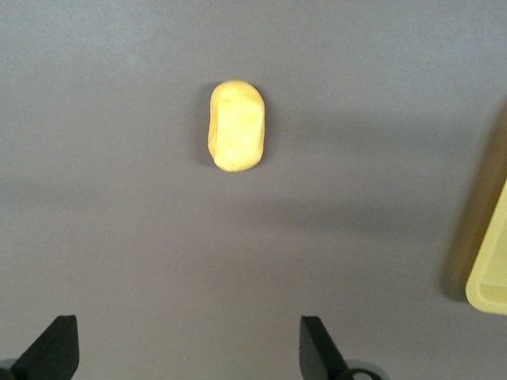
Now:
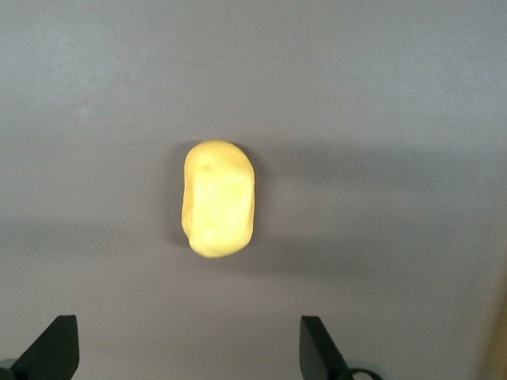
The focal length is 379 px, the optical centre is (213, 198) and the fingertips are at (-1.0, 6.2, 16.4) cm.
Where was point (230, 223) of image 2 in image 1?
[245, 143]
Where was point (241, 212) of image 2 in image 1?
[254, 135]
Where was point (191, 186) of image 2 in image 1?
[215, 115]
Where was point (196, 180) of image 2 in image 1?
[219, 110]
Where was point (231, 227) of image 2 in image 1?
[246, 147]
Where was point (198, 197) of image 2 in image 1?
[221, 123]
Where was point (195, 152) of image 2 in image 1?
[219, 88]
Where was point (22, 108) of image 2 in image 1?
[84, 55]
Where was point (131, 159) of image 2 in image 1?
[169, 97]
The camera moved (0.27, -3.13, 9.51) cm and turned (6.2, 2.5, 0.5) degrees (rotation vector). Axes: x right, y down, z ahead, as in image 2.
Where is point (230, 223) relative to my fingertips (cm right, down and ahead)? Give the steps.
Same point in image 1: (245, 143)
Lens distortion: small
With the camera's turn undone = (245, 143) rotated by (-6.2, -2.5, -0.5) degrees = (228, 184)
Disparity in y = 184 - 223 = -39 px
Pixels from centre = 184 - 198 = -14 px
Depth = (focal length * move down - pixels from centre * move ahead) / disparity = (379 * (-3.13) - (-14) * 9.51) / (-39) = (-1186.27 - (-133.14)) / (-39) = -1053.13 / (-39) = 27.0 cm
Right of the camera = (x - centre x) * depth / focal length = (230 - 213) * 27.0 / 379 = 1.2 cm
Down from the camera = (y - centre y) * depth / focal length = (223 - 198) * 27.0 / 379 = 1.8 cm
Offset = (right, down, depth) - fingertips = (1.2, 1.8, 27.0) - (-1.0, 6.2, 16.4) = (2.2, -4.4, 10.6) cm
Between the fingers? no
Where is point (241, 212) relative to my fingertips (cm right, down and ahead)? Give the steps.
Same point in image 1: (254, 135)
Lens distortion: small
With the camera's turn undone = (254, 135) rotated by (-6.2, -2.5, -0.5) degrees = (237, 176)
Disparity in y = 176 - 212 = -36 px
Pixels from centre = 176 - 198 = -22 px
Depth = (focal length * move down - pixels from centre * move ahead) / disparity = (379 * (-3.13) - (-22) * 9.51) / (-36) = (-1186.27 - (-209.22)) / (-36) = -977.05 / (-36) = 27.1 cm
Right of the camera = (x - centre x) * depth / focal length = (241 - 213) * 27.1 / 379 = 2.0 cm
Down from the camera = (y - centre y) * depth / focal length = (212 - 198) * 27.1 / 379 = 1.0 cm
Offset = (right, down, depth) - fingertips = (2.0, 1.0, 27.1) - (-1.0, 6.2, 16.4) = (3.0, -5.2, 10.7) cm
Between the fingers? no
